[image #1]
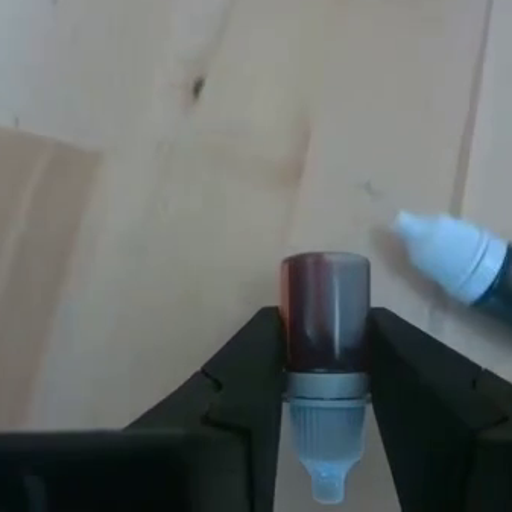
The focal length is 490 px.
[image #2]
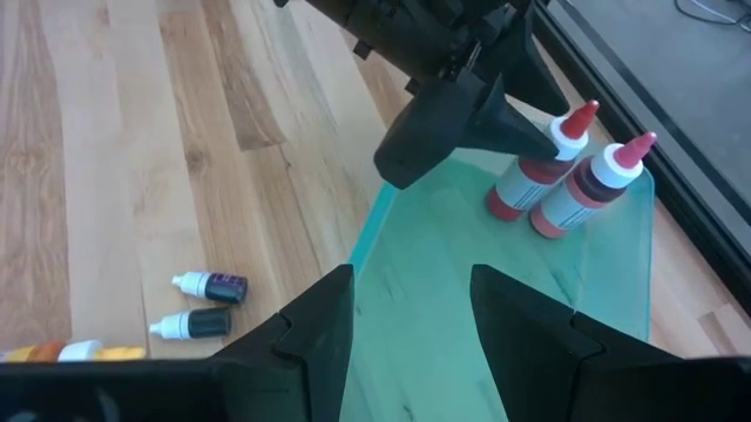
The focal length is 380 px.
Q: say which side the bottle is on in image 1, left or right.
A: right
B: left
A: A
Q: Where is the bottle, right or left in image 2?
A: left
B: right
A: B
